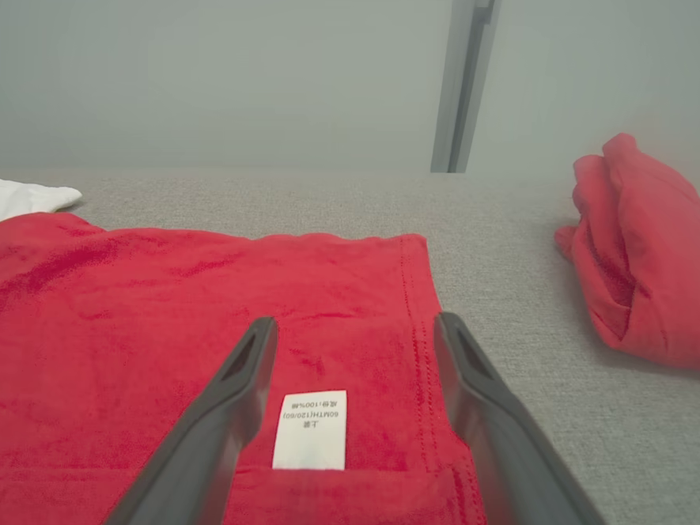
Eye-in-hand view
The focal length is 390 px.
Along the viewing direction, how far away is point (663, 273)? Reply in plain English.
Relative to the camera, point (663, 273) sits at a depth of 180 millimeters.
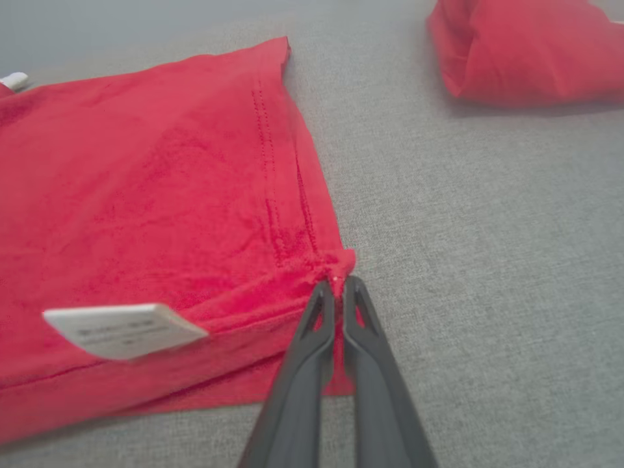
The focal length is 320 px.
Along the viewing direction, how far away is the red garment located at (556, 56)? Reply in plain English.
Relative to the camera, the red garment located at (556, 56) sits at a depth of 168 millimeters.
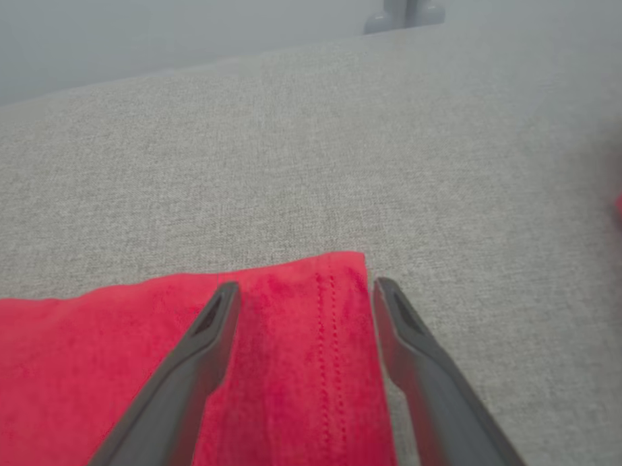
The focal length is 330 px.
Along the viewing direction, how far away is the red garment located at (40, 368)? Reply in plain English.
Relative to the camera, the red garment located at (40, 368) sits at a depth of 102 millimeters.
